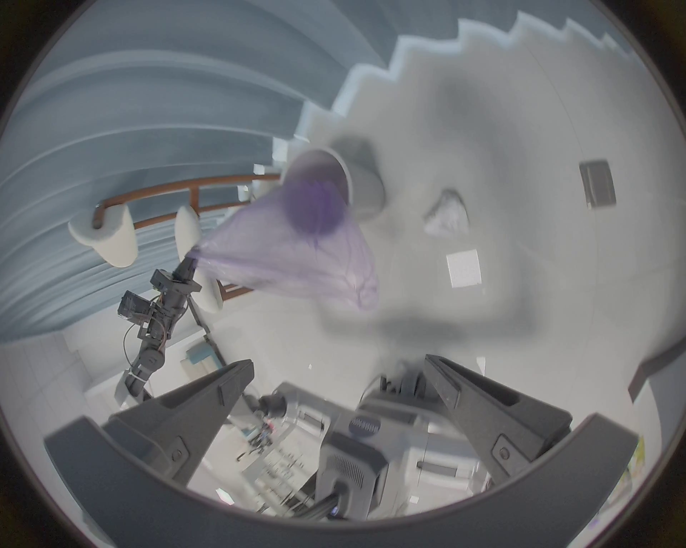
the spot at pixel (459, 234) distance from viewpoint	18.0 in
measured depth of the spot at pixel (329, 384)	43.1 in
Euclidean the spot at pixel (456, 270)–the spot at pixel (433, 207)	7.8 in
